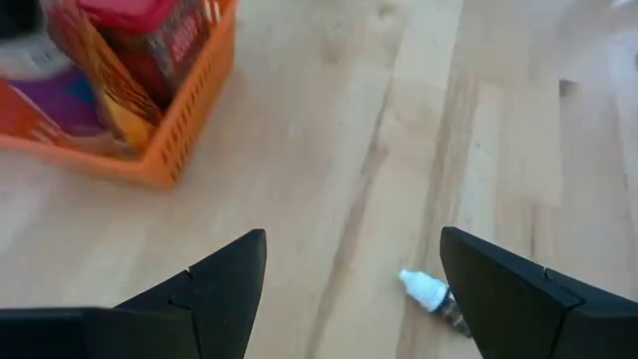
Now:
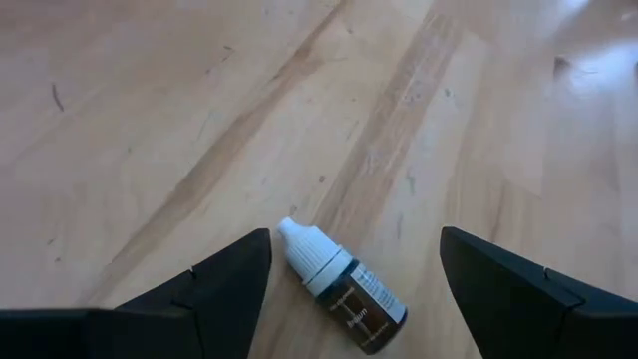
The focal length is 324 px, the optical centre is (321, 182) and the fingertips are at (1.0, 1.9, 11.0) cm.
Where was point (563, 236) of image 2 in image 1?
[581, 239]
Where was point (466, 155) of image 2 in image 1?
[500, 191]
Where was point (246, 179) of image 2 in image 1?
[369, 248]
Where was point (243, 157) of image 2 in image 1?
[363, 235]
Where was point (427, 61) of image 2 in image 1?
[457, 121]
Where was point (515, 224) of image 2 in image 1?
[546, 238]
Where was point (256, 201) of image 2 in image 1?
[380, 262]
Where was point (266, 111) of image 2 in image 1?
[365, 197]
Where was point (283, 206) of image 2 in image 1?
[395, 261]
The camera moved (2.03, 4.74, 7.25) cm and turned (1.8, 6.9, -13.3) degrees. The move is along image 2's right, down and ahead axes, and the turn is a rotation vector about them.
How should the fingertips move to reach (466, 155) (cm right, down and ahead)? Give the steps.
Same point in image 1: (500, 191)
Lens distortion: small
Without the rotation = (500, 191) rotated by (-1.8, -6.9, 13.3) degrees = (445, 235)
Parallax in y = 235 - 155 = 80 px
Pixels from centre = 235 - 182 = 53 px
Depth = (focal length · move down - pixels from centre · move ahead) / parallax = (324 · 4.74 - 53 · 7.25) / 80 = (1535.76 - 384.25) / 80 = 1151.51 / 80 = 14.4 cm
Right of the camera = (x - centre x) · depth / focal length = (466 - 321) · 14.4 / 324 = 6.4 cm
Down from the camera = (y - centre y) · depth / focal length = (155 - 182) · 14.4 / 324 = -1.2 cm
From the fingertips = (right, down, depth) - fingertips = (6.4, -1.2, 14.4) - (1.0, 1.9, 11.0) = (5.4, -3.1, 3.4) cm
Between the fingers? no
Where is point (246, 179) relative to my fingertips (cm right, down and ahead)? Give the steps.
Same point in image 1: (369, 248)
Lens distortion: small
Without the rotation = (369, 248) rotated by (-1.8, -6.9, 13.3) degrees = (313, 263)
Parallax in y = 263 - 179 = 84 px
Pixels from centre = 263 - 182 = 81 px
Depth = (focal length · move down - pixels from centre · move ahead) / parallax = (324 · 4.74 - 81 · 7.25) / 84 = (1535.76 - 587.25) / 84 = 948.51 / 84 = 11.3 cm
Right of the camera = (x - centre x) · depth / focal length = (246 - 321) · 11.3 / 324 = -2.6 cm
Down from the camera = (y - centre y) · depth / focal length = (179 - 182) · 11.3 / 324 = -0.1 cm
From the fingertips = (right, down, depth) - fingertips = (-2.6, -0.1, 11.3) - (1.0, 1.9, 11.0) = (-3.6, -2.0, 0.3) cm
Between the fingers? maybe
